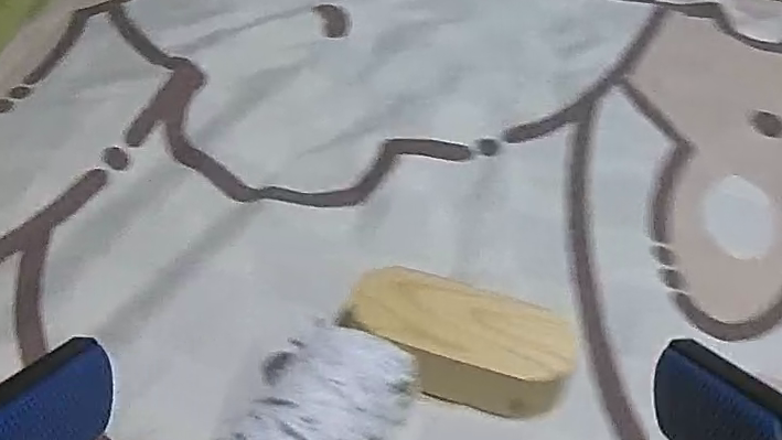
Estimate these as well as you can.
<question>How long is the wooden block seen at (x=492, y=352), measured along its longest visible side?</question>
<answer>~8.9 centimetres.</answer>
